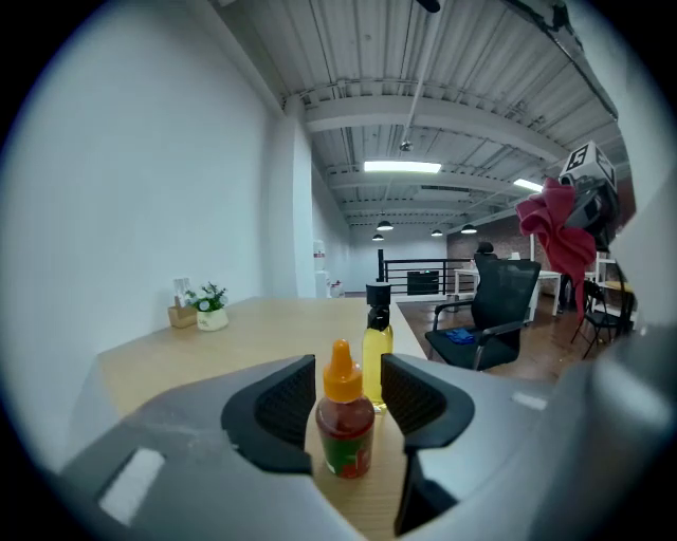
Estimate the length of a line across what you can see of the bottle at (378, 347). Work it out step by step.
Actual size ≈ 3.9 cm
Edges: (362, 347), (391, 348)
Size in pixels = √((391 − 362)² + (348 − 347)²) = 29 px
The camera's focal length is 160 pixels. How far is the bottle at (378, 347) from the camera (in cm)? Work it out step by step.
Depth = focal length × actual size / size in pixels = 160 × 3.9 / 29 = 21.5 cm
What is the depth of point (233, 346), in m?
0.413
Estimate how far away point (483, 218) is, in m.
4.036
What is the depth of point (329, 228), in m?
3.553
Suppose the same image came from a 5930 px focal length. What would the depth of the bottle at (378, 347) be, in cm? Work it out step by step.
Depth = focal length × actual size / size in pixels = 5930 × 3.9 / 29 = 797.5 cm
